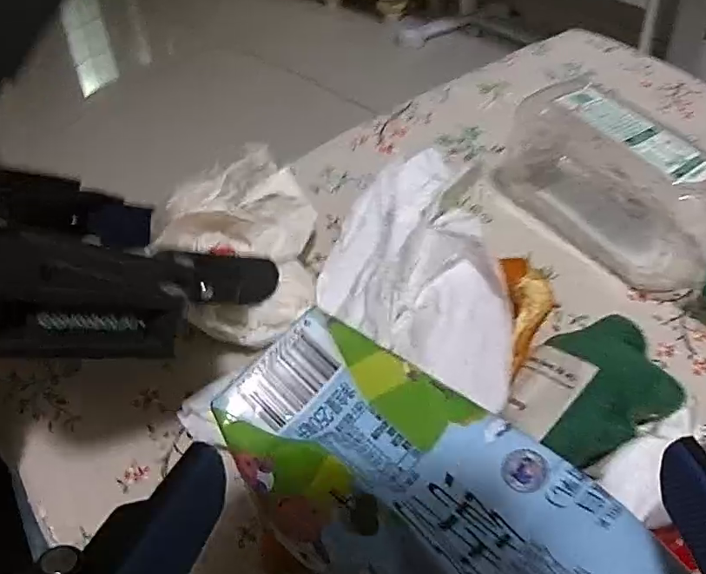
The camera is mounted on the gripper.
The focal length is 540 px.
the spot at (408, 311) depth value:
17.3 cm
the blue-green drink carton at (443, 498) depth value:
11.1 cm
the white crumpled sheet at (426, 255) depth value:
17.9 cm
